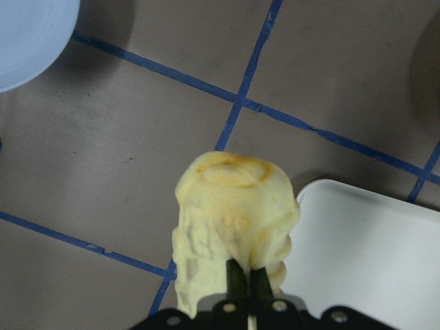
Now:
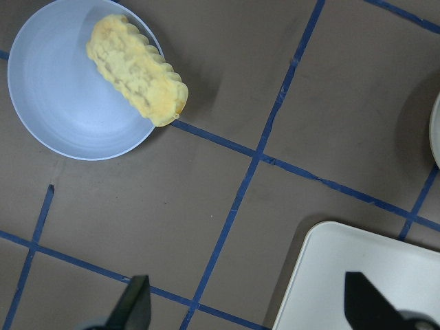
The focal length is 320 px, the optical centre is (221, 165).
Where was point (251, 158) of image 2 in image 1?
[232, 104]
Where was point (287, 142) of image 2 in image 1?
[275, 84]
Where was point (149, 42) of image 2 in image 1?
out of view
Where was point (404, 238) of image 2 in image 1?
[414, 200]
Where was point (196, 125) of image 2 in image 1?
[164, 63]
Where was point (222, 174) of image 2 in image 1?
[197, 124]
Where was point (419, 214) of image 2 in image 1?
[433, 171]
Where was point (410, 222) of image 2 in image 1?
[422, 181]
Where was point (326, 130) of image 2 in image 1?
[323, 69]
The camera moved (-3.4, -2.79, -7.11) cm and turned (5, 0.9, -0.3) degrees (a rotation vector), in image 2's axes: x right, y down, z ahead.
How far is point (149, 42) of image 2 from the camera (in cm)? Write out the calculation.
Same point in image 1: out of view, so can't triangulate
Depth by eye ~ 39.6 cm
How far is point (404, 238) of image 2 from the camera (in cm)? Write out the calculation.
Same point in image 1: (414, 200)
Lens distortion: small
Without the rotation = (414, 200) rotated by (-5, -0.9, 0.3) degrees = (410, 229)
Disparity in y = 229 - 238 = -9 px, too small to triangulate
Depth by eye ~ 45.3 cm
